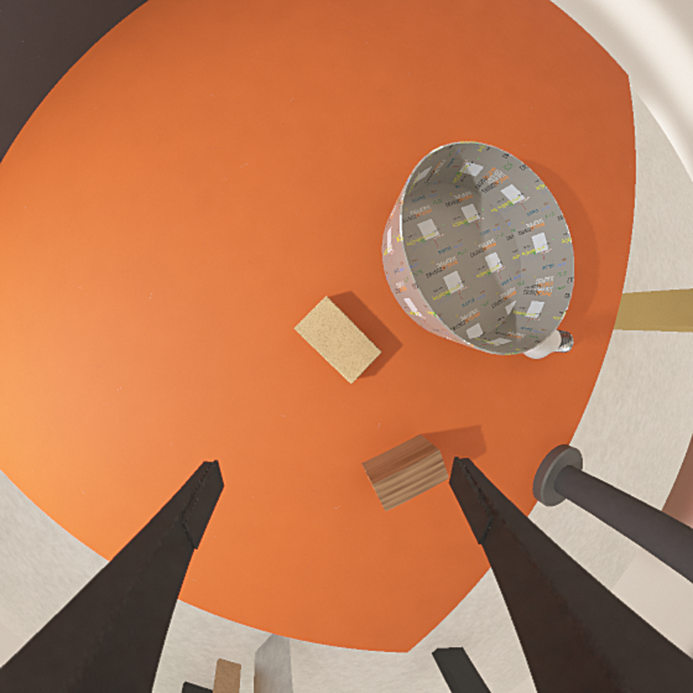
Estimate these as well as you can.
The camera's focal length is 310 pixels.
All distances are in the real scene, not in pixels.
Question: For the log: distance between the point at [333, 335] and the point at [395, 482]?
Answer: 13.7 centimeters

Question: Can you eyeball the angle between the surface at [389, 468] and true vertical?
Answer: 1 degree

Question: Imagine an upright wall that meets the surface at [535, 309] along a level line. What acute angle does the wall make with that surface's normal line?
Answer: 83 degrees

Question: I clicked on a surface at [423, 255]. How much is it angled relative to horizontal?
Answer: 0 degrees

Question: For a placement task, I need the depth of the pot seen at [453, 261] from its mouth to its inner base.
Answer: 7.3 centimeters

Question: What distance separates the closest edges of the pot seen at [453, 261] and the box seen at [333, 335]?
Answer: 4.3 centimeters

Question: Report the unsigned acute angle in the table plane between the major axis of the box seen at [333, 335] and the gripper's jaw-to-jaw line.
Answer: 45 degrees

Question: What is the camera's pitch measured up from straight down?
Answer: 10 degrees

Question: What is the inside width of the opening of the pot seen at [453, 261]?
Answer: 18.3 centimeters

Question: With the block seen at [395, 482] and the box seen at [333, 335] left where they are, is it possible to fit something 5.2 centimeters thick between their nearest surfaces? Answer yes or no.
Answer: Yes

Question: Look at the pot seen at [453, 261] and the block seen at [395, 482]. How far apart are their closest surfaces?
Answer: 9.4 centimeters

